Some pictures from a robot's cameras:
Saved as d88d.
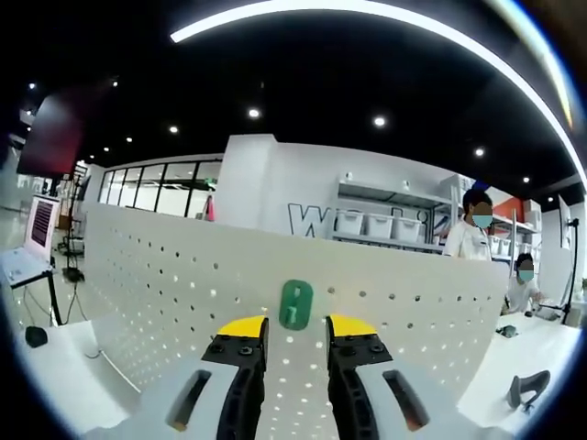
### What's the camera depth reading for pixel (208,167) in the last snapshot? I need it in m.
~3.44 m

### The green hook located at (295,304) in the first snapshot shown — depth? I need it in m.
~0.15 m

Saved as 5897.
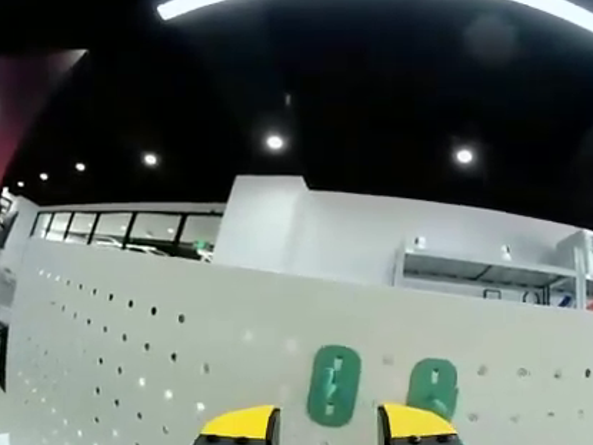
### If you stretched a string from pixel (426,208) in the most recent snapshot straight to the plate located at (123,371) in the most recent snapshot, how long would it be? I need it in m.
~2.88 m

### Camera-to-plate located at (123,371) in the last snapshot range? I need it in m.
~0.17 m

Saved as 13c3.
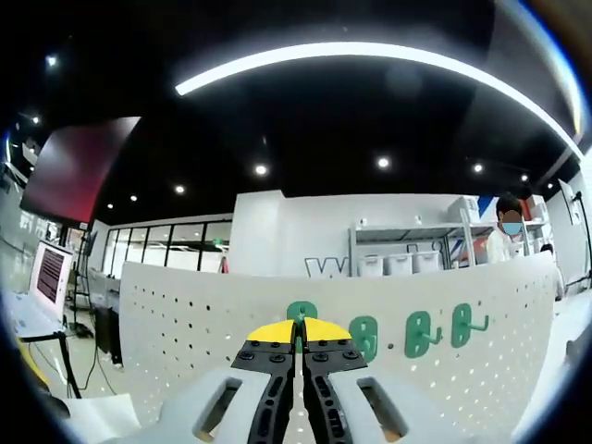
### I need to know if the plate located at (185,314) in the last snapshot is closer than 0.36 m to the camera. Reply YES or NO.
YES

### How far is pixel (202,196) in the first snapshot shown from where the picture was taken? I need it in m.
~3.38 m

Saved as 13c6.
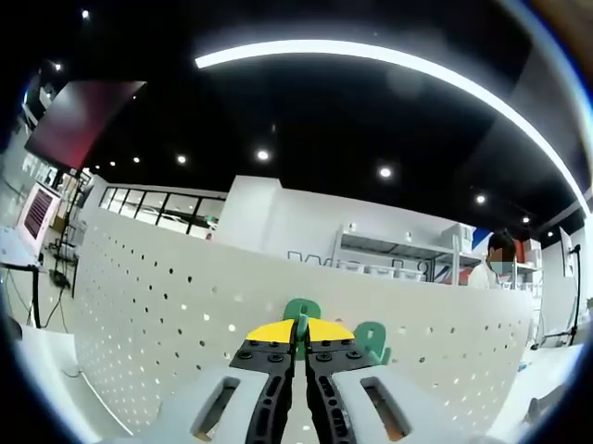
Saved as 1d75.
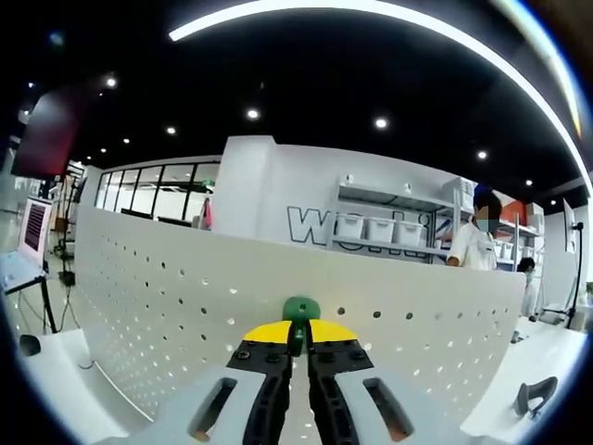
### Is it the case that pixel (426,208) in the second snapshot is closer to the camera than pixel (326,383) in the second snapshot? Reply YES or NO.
NO

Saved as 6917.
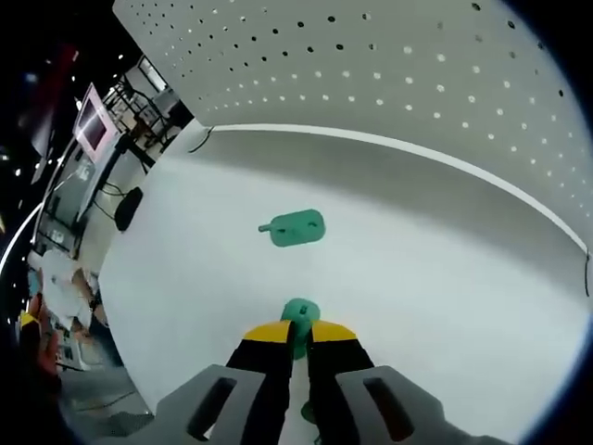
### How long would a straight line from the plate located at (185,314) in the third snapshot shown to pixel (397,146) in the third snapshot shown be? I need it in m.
~2.80 m

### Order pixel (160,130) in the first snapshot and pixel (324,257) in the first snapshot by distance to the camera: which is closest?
Pixel (324,257) in the first snapshot

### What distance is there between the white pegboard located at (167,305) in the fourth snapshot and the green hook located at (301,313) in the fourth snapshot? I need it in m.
~0.13 m

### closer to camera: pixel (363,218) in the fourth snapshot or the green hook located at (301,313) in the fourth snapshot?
The green hook located at (301,313) in the fourth snapshot

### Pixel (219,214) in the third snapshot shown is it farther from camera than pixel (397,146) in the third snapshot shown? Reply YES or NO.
YES

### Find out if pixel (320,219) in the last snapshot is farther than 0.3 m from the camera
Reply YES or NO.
NO

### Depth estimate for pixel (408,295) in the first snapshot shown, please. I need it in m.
~0.14 m

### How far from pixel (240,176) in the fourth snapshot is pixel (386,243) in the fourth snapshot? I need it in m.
~2.31 m

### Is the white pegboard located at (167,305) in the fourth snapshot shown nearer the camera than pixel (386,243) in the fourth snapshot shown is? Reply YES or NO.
YES

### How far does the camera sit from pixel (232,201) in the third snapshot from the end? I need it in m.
~2.73 m

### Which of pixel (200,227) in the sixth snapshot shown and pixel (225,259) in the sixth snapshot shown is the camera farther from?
Pixel (200,227) in the sixth snapshot shown

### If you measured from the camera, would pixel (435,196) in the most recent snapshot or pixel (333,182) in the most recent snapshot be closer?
Pixel (435,196) in the most recent snapshot

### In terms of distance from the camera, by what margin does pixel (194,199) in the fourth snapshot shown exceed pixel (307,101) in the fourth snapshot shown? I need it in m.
~1.83 m

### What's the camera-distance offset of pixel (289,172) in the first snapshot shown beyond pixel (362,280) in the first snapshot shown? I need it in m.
~2.58 m

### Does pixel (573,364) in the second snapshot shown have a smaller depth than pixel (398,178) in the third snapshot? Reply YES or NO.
YES

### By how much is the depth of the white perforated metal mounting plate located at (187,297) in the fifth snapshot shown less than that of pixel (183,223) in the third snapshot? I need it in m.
3.80 m

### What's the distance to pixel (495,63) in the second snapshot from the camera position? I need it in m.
~1.56 m

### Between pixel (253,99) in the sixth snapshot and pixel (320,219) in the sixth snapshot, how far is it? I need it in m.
~0.17 m

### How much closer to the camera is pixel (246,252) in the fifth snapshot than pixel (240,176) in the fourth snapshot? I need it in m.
2.76 m

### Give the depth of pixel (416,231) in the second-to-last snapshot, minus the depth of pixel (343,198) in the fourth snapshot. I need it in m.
-1.01 m

